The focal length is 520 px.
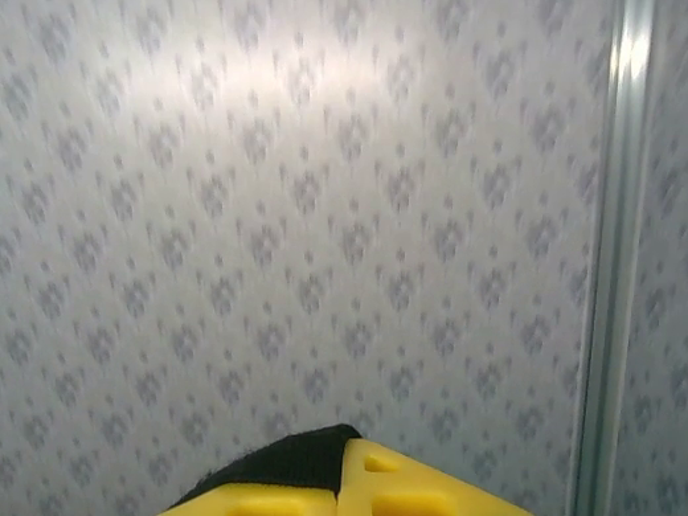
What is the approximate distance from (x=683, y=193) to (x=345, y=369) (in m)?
0.434

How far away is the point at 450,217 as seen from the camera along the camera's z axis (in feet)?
2.124

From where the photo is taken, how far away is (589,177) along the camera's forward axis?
2.084 feet

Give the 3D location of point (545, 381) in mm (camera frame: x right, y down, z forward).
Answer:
(270, 166, 693)

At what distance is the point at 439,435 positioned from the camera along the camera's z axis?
0.711 metres

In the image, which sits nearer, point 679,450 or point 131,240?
point 679,450

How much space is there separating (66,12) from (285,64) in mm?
262

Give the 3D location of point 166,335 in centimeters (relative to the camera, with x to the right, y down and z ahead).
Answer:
(-23.9, 10.4, 68.3)

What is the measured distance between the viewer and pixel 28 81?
61.5 cm

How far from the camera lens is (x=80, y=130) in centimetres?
62.7

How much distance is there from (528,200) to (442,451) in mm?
361

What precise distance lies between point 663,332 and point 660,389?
0.207 feet

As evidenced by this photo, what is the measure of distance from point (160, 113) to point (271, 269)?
233 mm

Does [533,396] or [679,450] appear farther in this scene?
[533,396]

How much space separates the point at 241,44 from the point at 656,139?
477 millimetres

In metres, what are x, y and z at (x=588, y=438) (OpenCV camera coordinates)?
(0.326, 0.241, 0.687)

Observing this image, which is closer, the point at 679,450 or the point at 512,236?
the point at 679,450

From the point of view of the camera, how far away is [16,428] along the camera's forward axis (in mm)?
714

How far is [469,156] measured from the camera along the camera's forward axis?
0.631 metres

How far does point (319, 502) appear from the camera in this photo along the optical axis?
0.224 ft

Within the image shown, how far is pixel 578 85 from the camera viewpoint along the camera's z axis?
612 millimetres
